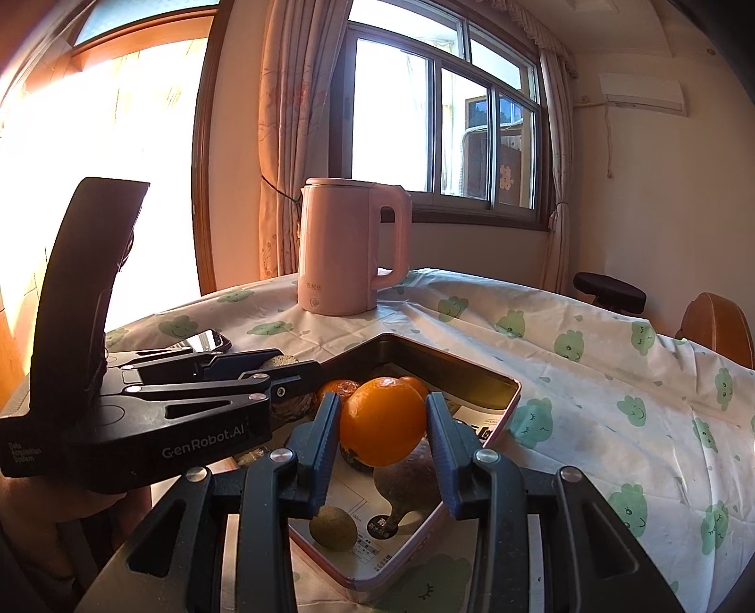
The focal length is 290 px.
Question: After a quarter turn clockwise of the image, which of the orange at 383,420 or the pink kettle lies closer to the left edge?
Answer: The orange

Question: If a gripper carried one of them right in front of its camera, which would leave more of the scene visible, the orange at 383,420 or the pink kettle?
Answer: The orange

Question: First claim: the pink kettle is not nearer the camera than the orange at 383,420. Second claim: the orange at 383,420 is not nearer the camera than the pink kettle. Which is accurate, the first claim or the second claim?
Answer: The first claim

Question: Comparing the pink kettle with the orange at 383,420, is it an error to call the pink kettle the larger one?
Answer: No

